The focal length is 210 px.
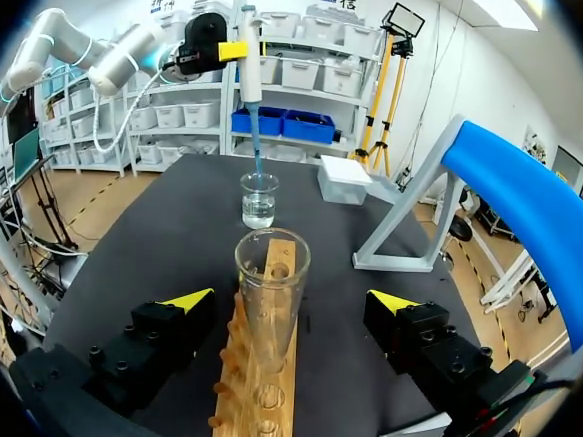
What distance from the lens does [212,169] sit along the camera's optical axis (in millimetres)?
540

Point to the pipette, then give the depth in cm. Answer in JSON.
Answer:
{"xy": [250, 75], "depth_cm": 22.3}

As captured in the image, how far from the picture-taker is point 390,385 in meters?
0.17

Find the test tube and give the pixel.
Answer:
[270, 296]

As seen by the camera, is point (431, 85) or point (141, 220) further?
point (431, 85)

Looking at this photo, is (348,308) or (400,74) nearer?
(348,308)

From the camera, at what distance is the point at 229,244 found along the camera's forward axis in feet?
1.10

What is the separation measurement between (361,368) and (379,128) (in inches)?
91.69

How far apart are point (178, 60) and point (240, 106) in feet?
6.17

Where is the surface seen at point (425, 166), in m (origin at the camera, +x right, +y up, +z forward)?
(0.172, 0.067, 0.226)

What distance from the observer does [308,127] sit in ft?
5.11

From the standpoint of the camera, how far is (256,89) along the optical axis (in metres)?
0.24

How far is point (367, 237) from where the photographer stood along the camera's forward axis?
0.40 metres

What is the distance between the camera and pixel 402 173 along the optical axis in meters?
2.27

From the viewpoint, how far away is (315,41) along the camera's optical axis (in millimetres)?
1175

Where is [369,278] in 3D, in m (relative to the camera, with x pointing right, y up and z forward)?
(0.125, -0.096, 0.313)

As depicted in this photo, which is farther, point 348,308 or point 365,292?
point 365,292

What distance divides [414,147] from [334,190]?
224.2 centimetres

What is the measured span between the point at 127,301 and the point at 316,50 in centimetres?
207.6
